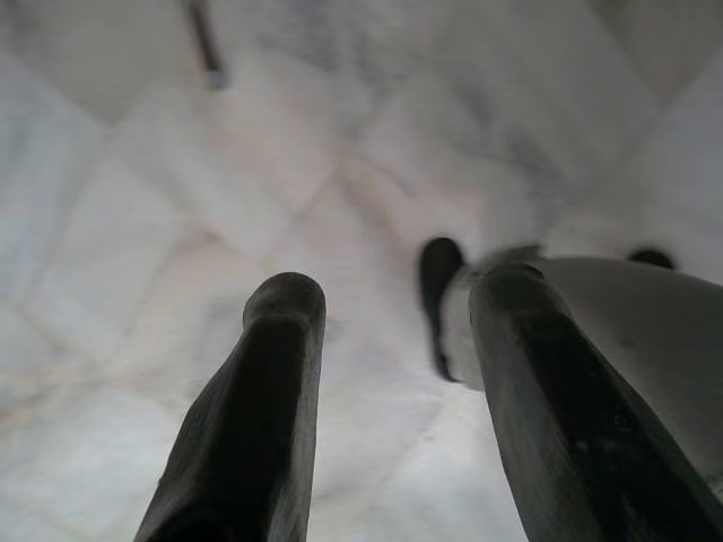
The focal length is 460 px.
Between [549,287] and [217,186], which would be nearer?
[549,287]

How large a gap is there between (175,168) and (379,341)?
341 millimetres

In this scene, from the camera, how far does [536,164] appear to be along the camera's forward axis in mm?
582

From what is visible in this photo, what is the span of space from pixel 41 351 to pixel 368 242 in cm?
45.4

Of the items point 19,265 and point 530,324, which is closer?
point 530,324

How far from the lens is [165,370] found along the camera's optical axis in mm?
602

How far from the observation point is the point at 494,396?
3.54 inches

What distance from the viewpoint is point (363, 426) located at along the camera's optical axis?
0.61 m

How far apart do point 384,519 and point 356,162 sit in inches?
18.85

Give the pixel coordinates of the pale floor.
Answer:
(137, 226)

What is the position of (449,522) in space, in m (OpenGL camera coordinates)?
(0.113, -0.345, -0.619)

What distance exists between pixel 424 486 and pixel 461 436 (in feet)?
0.28

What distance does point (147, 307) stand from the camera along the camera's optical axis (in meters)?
0.60

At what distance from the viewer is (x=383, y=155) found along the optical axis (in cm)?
57.9

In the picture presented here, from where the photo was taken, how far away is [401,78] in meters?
0.57

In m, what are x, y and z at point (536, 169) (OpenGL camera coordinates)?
(0.217, 0.125, -0.582)

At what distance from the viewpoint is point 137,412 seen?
1.986 feet
